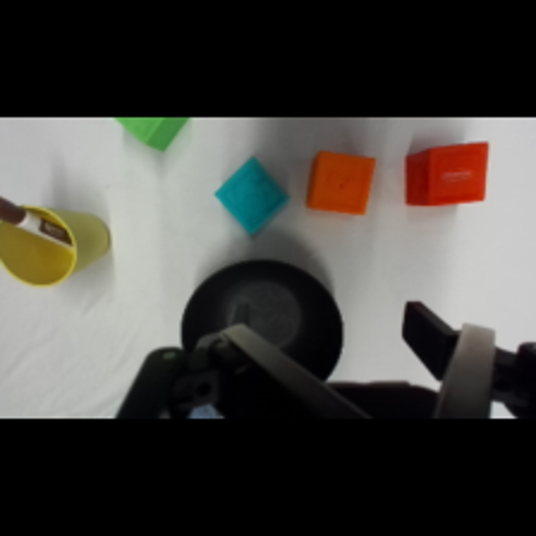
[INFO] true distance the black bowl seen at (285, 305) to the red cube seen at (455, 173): 22.5 centimeters
